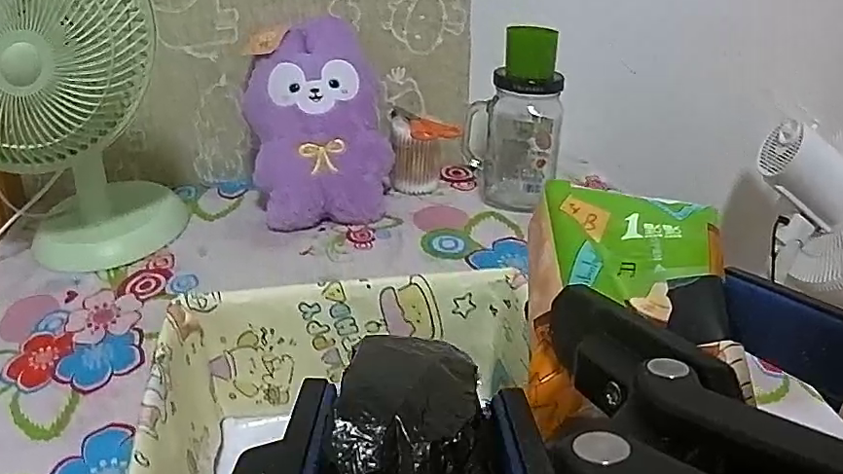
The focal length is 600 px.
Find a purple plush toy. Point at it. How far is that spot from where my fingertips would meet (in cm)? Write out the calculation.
Where the fingertips would meet: at (407, 400), depth ≈ 13.1 cm
Purple plush toy: at (312, 97), depth ≈ 56.5 cm
Ahead = object depth − fingertip depth = 56.5 − 13.1 = 43.4 cm
Right of the fingertips ≈ -9.3 cm
Down from the fingertips ≈ -17.7 cm
Distance = √(ahead² + right² + down²) = √(43.4² + (-9.3)² + (-17.7)²) = 47.8 cm
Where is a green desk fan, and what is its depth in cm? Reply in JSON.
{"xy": [31, 36], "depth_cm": 36.1}
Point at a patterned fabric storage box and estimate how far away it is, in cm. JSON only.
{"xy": [232, 352], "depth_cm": 32.0}
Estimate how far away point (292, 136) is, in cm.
55.9
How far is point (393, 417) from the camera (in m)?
0.097
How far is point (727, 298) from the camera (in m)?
0.132
